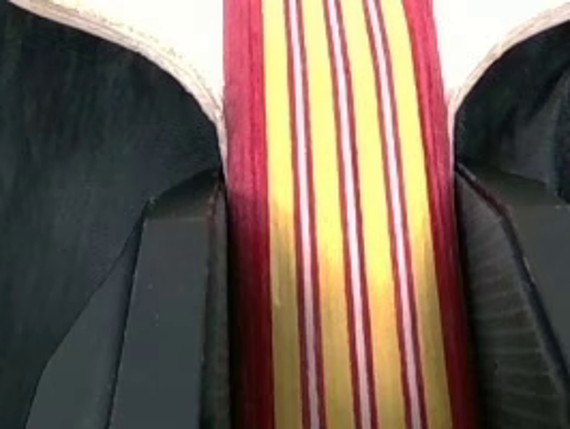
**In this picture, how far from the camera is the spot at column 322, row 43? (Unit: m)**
0.096 m.

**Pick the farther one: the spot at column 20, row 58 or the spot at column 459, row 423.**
The spot at column 20, row 58.

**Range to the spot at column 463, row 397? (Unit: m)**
0.081 m.

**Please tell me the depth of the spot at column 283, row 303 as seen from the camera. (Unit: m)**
0.082 m.

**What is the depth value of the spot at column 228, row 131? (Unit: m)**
0.093 m.

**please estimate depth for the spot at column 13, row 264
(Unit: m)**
0.119 m.

